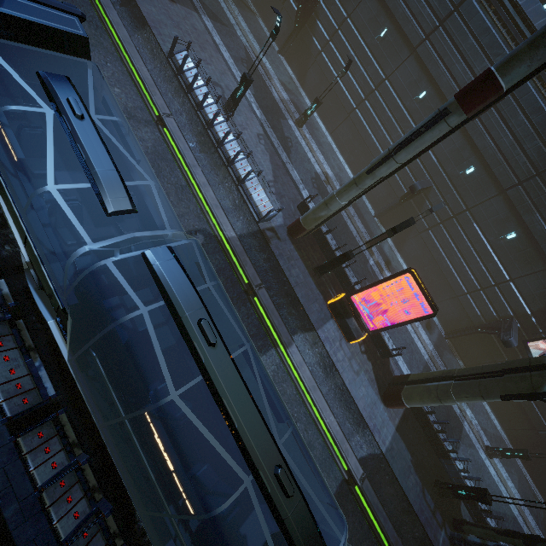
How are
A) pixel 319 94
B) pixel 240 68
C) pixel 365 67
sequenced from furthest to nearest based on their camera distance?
pixel 319 94 → pixel 365 67 → pixel 240 68

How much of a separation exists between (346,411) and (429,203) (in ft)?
57.3

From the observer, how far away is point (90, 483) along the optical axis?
6785 millimetres

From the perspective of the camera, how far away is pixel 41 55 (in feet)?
20.1

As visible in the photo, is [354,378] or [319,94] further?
[319,94]

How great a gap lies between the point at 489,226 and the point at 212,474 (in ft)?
77.6

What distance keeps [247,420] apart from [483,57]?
990 inches

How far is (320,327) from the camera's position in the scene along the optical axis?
14281 mm

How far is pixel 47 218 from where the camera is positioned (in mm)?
6176

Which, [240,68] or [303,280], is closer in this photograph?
[303,280]

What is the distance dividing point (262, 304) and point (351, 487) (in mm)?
9373

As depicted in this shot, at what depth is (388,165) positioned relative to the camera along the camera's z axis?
11.3 metres

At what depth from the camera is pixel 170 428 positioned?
199 inches

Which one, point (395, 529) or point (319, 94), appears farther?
point (319, 94)

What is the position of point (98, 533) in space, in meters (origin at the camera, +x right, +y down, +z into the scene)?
(-4.04, 6.03, 6.32)

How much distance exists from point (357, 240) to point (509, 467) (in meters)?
21.4

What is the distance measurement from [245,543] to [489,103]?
14675 mm

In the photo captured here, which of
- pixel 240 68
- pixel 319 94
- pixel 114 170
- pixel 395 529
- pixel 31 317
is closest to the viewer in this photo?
pixel 114 170

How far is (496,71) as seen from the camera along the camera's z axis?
856cm

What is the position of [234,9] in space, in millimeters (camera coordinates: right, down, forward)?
(-3341, -22655, 23500)

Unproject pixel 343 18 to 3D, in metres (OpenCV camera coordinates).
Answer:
(5.67, -20.51, 21.98)

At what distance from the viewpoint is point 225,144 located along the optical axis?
585 inches

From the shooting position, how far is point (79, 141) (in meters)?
5.38
